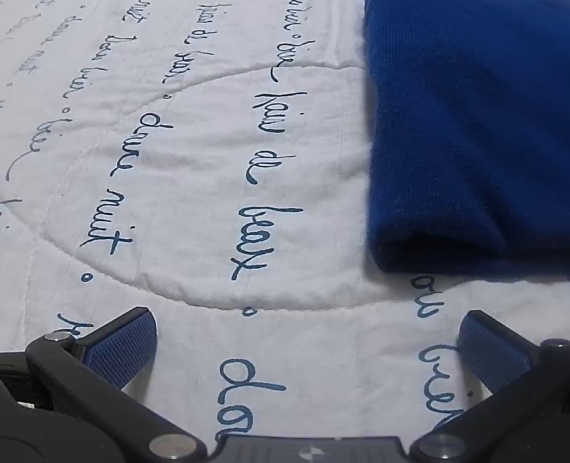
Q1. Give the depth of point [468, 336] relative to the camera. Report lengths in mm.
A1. 132 mm from the camera.

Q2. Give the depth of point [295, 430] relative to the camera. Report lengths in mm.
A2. 131 mm from the camera.

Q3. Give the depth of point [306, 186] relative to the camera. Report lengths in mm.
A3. 194 mm from the camera.

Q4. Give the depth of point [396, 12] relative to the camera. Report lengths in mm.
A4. 223 mm from the camera.

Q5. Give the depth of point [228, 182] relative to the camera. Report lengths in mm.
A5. 199 mm from the camera.

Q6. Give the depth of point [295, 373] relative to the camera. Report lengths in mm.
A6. 143 mm from the camera.

